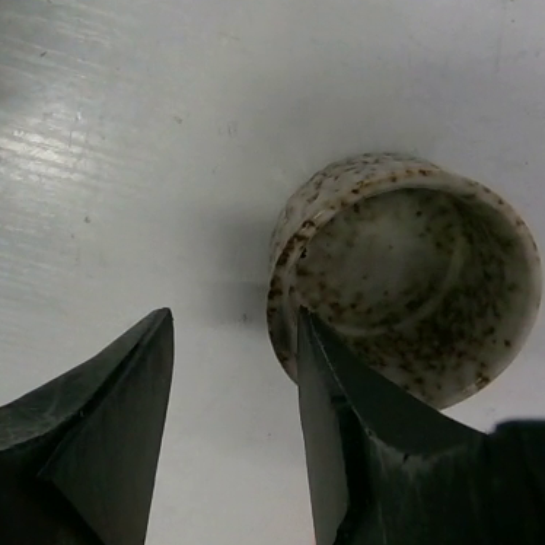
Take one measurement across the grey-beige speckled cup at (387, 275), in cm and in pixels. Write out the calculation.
Physical span ~ 7.1 cm
Edges: (272, 254), (538, 303)
Apparent span = sqrt((538 - 272)**2 + (303 - 254)**2) = 270 px
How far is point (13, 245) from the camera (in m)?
0.178
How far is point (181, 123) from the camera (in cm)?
16.6
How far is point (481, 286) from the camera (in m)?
0.168
